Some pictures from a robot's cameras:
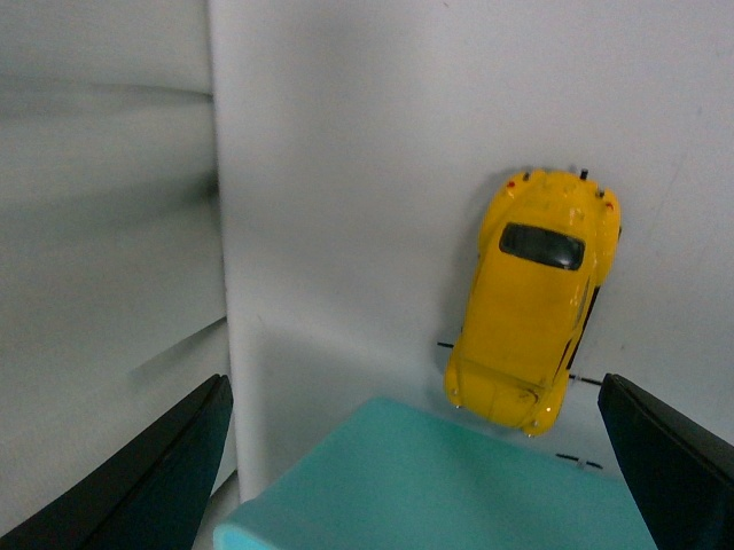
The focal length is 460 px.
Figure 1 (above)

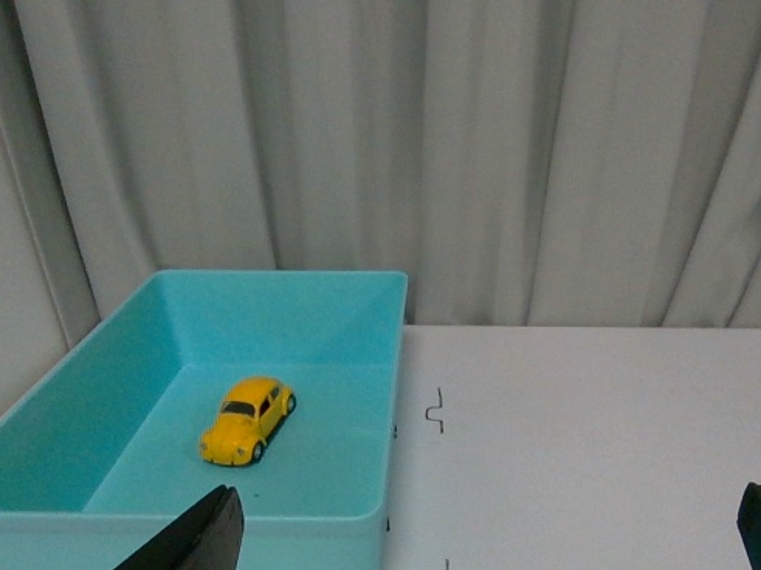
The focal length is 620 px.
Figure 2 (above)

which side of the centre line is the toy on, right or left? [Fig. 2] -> left
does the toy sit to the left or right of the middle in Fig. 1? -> right
